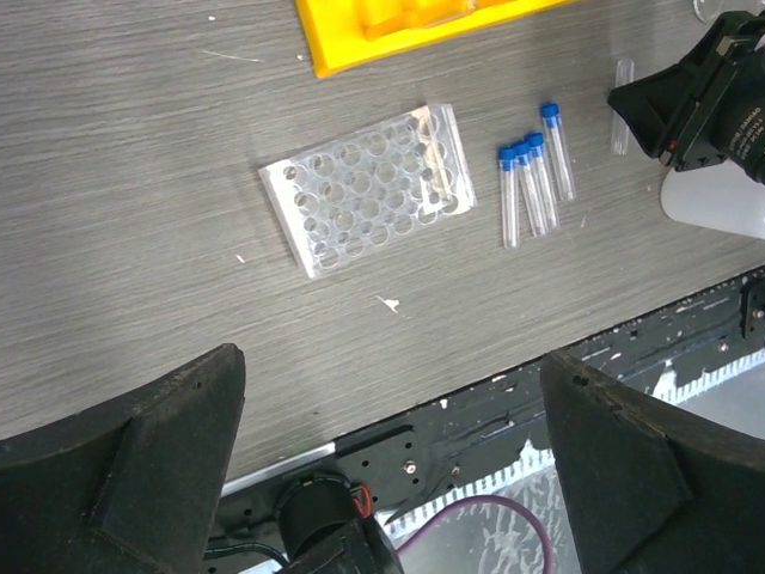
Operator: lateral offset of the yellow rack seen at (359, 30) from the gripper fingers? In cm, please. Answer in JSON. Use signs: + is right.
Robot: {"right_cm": -2.3}
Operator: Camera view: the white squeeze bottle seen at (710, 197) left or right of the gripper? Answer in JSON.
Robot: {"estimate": "right"}
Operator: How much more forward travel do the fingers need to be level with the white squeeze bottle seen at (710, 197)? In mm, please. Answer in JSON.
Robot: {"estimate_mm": 263}
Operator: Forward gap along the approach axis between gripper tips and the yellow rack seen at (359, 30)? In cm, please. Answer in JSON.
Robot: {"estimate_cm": 25.5}
